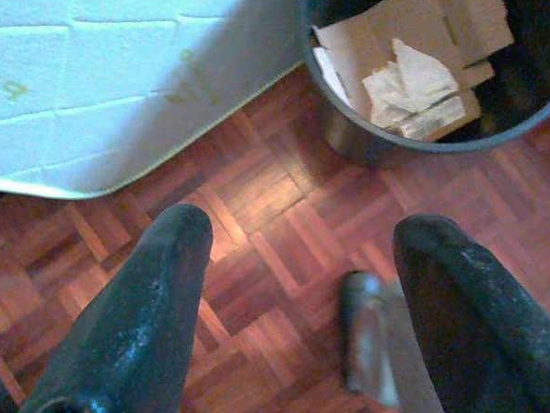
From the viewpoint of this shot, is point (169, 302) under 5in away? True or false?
True.
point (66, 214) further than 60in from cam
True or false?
False.
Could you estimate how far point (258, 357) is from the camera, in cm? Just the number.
63
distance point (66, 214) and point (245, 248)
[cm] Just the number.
33
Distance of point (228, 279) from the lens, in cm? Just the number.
64
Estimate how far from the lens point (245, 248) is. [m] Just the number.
0.64
